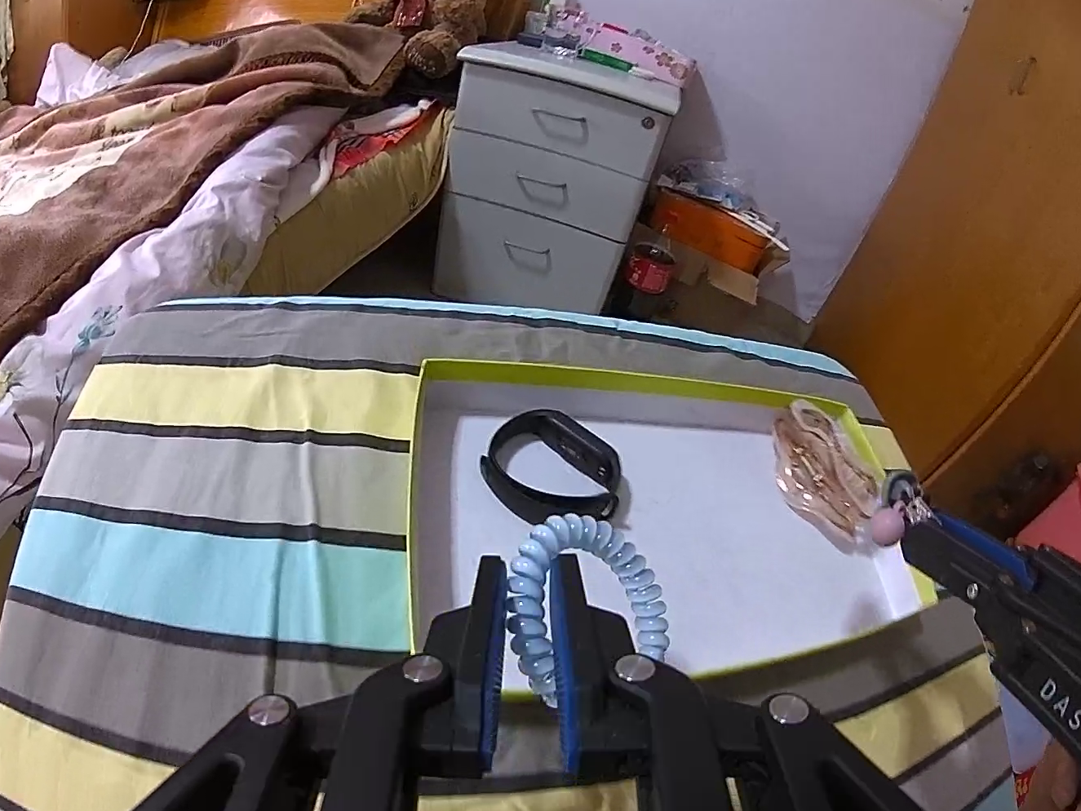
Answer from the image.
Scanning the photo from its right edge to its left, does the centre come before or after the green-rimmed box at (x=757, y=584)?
After.
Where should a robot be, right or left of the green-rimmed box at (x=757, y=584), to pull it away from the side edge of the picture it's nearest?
Left.
